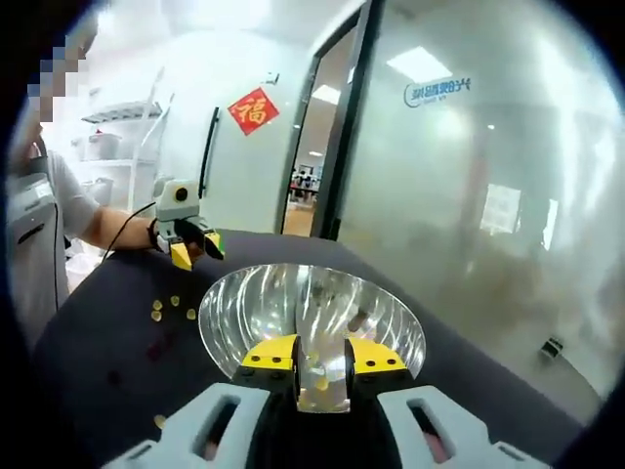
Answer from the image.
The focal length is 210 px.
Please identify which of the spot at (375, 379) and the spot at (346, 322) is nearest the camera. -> spot at (375, 379)
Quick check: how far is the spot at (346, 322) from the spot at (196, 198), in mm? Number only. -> 301
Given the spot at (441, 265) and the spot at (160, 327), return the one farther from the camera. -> spot at (441, 265)
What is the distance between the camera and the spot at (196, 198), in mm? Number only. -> 299
